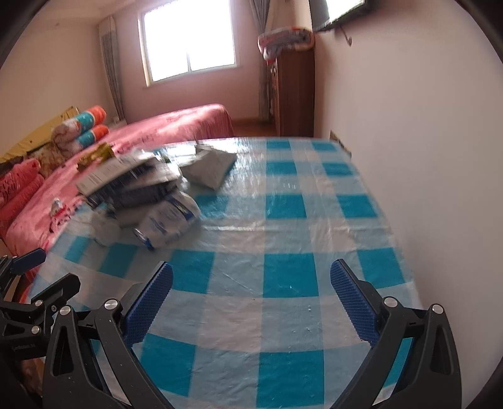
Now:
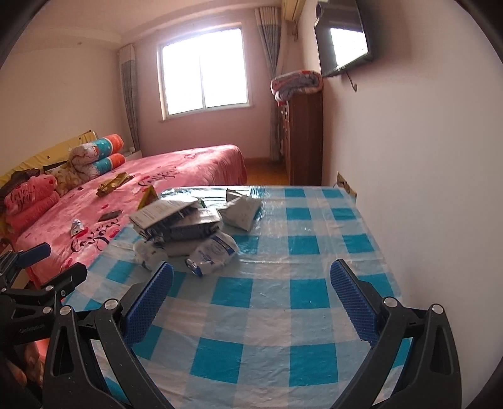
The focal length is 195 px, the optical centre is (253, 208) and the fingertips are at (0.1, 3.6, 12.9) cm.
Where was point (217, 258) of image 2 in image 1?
[171, 225]
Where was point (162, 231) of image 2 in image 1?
[111, 196]
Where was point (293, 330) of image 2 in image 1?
[264, 329]
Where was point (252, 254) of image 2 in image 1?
[218, 218]
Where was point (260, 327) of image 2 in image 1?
[219, 323]
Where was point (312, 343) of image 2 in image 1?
[290, 349]
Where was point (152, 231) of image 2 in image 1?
[98, 198]
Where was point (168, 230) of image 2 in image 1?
[117, 195]
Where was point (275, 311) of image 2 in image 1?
[242, 301]
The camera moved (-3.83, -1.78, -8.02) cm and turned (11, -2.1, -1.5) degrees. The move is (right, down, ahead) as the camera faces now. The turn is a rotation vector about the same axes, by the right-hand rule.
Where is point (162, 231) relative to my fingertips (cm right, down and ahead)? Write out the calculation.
Same point in image 1: (111, 196)
Lens distortion: too large to triangulate
Estimated depth ≈ 31.5 cm
Right of the camera ≈ -16.0 cm
Down from the camera ≈ 4.0 cm
Offset = (right, down, depth) − fingertips = (-16.0, 4.0, 31.5) − (0.1, 3.6, 12.9) = (-16.1, 0.4, 18.6) cm
Between the fingers? no
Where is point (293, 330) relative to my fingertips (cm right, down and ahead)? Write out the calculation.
Same point in image 1: (264, 329)
Lens distortion: too large to triangulate
Estimated depth ≈ 20.7 cm
Right of the camera ≈ 5.1 cm
Down from the camera ≈ 15.4 cm
Offset = (right, down, depth) − fingertips = (5.1, 15.4, 20.7) − (0.1, 3.6, 12.9) = (5.0, 11.8, 7.8) cm
Between the fingers? no
